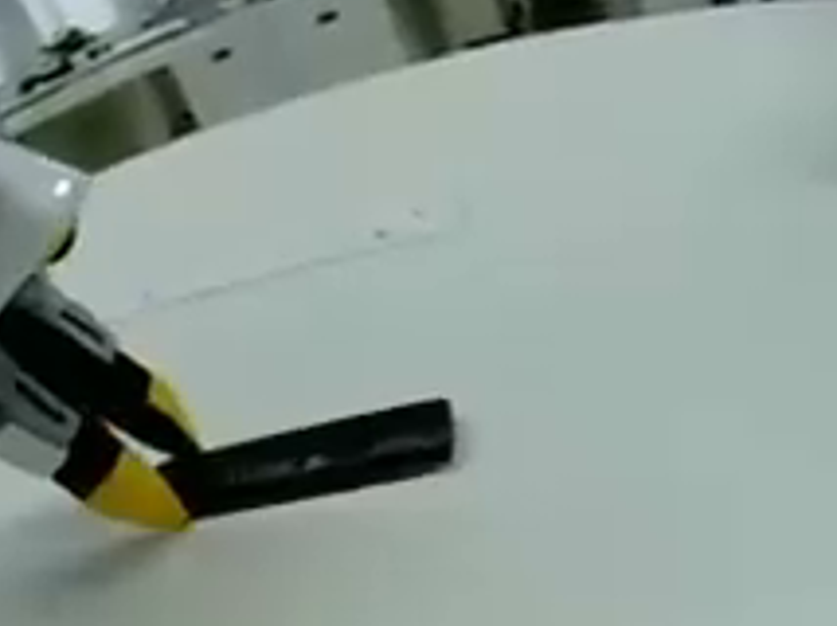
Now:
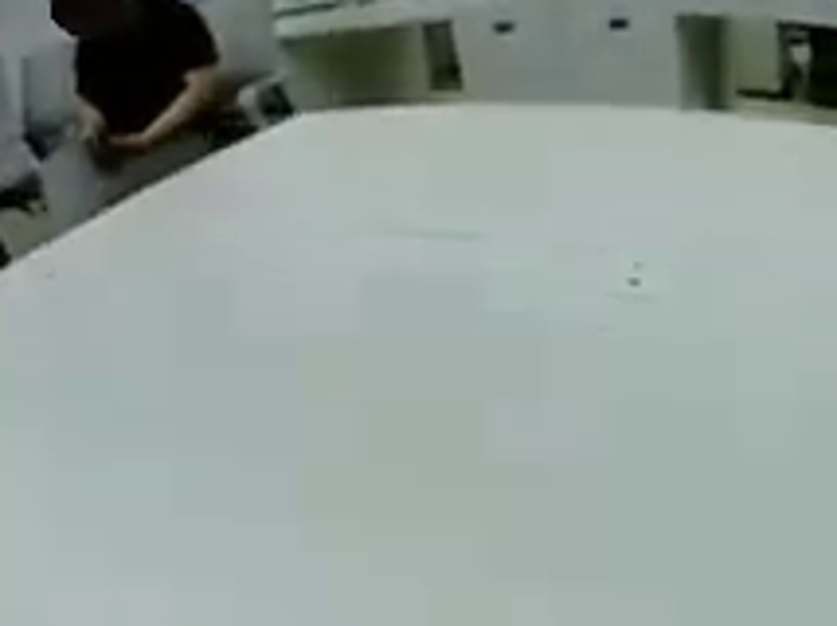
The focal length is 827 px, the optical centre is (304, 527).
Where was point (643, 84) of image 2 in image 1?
[368, 63]
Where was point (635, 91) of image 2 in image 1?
[363, 71]
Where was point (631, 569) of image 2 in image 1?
[459, 487]
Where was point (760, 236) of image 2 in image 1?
[502, 151]
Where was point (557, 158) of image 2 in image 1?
[292, 151]
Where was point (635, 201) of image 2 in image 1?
[375, 162]
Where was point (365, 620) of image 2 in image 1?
out of view
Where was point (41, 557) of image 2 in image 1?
out of view
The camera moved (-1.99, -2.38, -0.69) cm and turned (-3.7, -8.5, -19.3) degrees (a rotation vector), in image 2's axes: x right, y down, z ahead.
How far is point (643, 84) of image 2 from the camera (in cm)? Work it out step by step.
Same point in image 1: (368, 63)
Lens distortion: too large to triangulate
Depth by eye: about 213.5 cm
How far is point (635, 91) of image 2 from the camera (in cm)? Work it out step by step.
Same point in image 1: (363, 71)
Lens distortion: too large to triangulate
Depth by eye: about 216.7 cm
